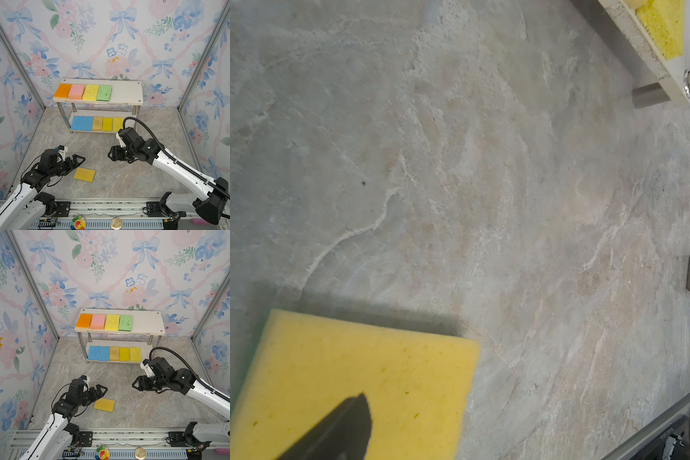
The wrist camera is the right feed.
Of the sponge at (348, 382) and point (414, 61), is the latter farther from the camera? (yes/no)
yes

For the log: distance between point (665, 374) and the sponge at (348, 382)?
around 48.1 centimeters

For point (352, 57) and point (627, 153), whose distance to the camera is larger?
point (627, 153)

